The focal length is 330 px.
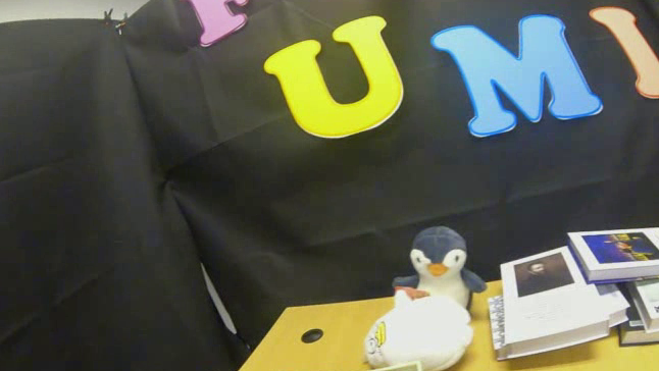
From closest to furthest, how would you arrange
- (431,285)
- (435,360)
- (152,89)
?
(435,360) → (431,285) → (152,89)

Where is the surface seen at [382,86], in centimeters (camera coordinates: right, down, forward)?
(12.9, -28.3, 78.5)

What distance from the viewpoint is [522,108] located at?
2.232ft

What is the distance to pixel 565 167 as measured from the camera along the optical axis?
66.6 cm

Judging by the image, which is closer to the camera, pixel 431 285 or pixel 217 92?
pixel 431 285

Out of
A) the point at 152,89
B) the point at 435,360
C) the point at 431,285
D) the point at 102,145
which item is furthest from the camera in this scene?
the point at 152,89

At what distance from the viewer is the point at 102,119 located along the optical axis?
0.824 m

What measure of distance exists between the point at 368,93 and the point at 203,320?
36.56 inches

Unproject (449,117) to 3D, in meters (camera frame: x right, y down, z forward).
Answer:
(0.281, -0.194, 0.749)

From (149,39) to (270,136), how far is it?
660mm

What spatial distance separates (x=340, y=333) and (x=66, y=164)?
869mm

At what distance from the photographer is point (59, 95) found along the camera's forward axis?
69.6cm

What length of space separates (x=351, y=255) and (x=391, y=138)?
375 millimetres

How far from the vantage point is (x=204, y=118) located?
3.129ft

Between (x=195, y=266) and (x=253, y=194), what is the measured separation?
35.8 cm

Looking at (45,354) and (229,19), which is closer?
(45,354)

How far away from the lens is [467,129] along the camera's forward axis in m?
0.740

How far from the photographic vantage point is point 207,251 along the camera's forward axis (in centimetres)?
104.2

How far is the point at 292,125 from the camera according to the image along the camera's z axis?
2.877 feet

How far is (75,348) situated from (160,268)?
0.384 meters

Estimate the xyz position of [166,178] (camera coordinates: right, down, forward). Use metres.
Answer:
(-0.544, -0.046, 1.044)

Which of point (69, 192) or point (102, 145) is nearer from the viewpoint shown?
point (69, 192)

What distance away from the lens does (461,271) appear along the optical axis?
58.5 cm
